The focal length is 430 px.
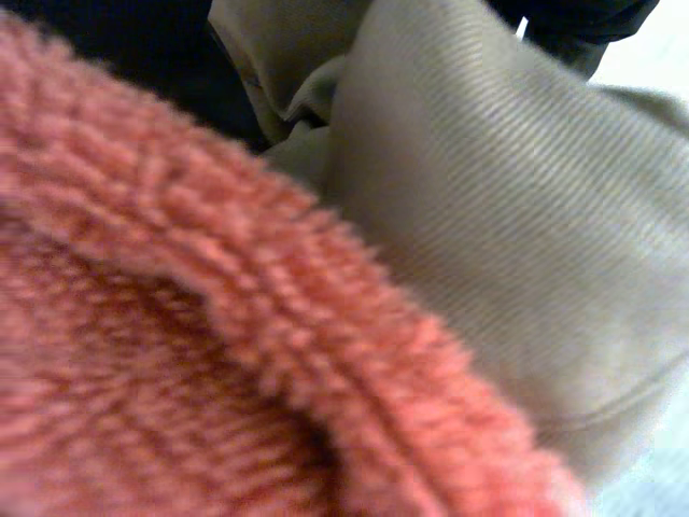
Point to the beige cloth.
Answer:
(506, 215)

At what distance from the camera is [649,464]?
1.447 feet

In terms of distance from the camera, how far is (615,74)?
0.515 meters

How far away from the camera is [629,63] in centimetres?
51.4
